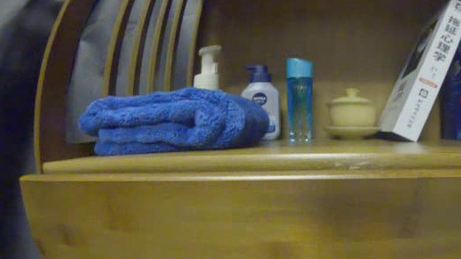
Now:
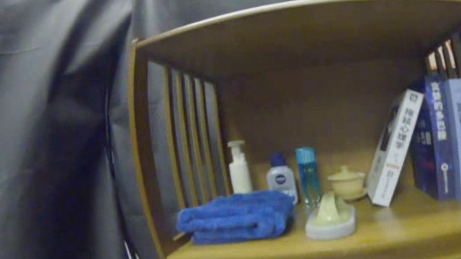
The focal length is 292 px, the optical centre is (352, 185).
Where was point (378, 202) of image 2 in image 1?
[401, 133]
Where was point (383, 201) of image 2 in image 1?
[409, 132]
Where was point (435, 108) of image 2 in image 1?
out of view
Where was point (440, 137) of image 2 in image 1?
out of view
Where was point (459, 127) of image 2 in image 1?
out of view
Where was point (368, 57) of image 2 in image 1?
out of view
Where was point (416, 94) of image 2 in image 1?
out of view
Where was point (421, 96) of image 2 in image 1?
out of view
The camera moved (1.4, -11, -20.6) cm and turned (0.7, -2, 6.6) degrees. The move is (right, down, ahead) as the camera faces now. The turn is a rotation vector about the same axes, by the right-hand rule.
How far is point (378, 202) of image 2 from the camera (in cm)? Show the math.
In image 1: (401, 133)
Lens distortion: too large to triangulate
Depth ≈ 55.3 cm
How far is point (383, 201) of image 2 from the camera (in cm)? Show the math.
In image 1: (409, 132)
Lens distortion: too large to triangulate
Depth ≈ 55.3 cm
